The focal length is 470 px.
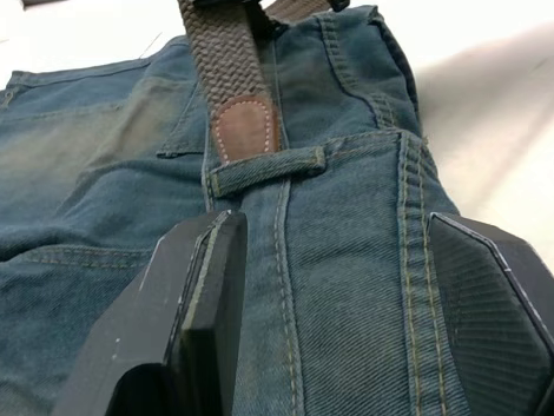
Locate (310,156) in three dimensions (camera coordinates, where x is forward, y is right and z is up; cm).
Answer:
(20.0, 1.4, 2.2)

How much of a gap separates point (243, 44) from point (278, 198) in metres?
0.09

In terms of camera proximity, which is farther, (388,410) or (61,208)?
(61,208)

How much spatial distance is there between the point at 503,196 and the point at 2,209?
0.28 meters

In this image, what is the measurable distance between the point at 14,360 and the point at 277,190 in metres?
0.13

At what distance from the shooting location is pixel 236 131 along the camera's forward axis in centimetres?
21.8

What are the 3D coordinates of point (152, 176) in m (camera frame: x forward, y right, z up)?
(0.271, -0.071, 0.018)

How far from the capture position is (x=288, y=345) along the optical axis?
15.3 cm

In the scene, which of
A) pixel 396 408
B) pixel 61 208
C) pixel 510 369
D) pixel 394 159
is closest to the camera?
pixel 510 369

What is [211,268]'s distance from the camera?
0.07m

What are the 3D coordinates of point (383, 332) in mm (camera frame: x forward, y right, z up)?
(142, 33, -39)

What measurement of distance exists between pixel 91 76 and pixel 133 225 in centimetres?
22.9

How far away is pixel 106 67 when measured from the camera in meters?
0.42

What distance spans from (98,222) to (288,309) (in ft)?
0.41

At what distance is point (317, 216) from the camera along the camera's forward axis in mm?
182

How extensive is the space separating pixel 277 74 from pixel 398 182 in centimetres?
13.8

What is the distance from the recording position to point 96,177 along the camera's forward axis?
0.928 ft

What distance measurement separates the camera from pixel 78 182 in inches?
11.40

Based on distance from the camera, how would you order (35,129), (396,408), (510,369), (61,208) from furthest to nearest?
1. (35,129)
2. (61,208)
3. (396,408)
4. (510,369)

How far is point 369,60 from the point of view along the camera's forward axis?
28.7 cm

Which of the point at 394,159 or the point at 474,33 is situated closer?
the point at 394,159

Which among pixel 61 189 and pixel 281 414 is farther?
pixel 61 189

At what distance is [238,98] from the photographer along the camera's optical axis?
225mm
